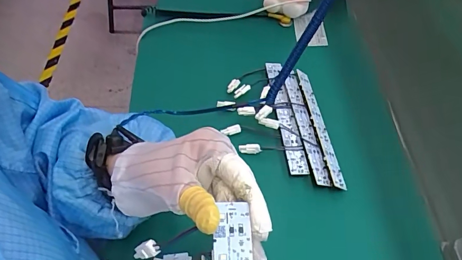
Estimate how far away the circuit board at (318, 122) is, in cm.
47.8
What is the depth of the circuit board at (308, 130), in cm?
47.7
